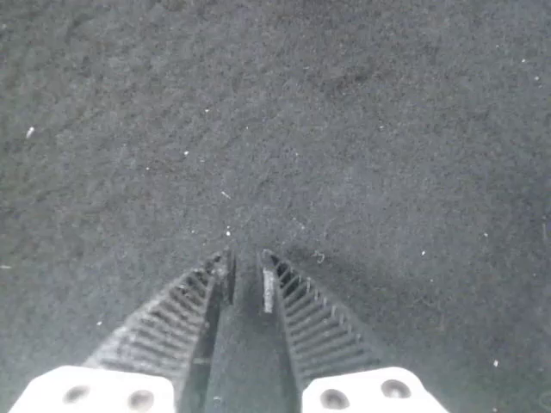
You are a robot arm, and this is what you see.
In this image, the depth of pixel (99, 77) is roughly 15 cm.
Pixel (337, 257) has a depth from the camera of 15 cm.
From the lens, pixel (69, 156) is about 15 cm away.
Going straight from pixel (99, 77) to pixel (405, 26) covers 12 cm.
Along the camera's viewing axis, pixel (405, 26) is 16 cm out.
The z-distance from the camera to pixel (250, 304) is 14 cm.
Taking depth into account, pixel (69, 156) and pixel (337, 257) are 11 cm apart.
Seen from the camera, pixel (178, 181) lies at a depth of 15 cm.
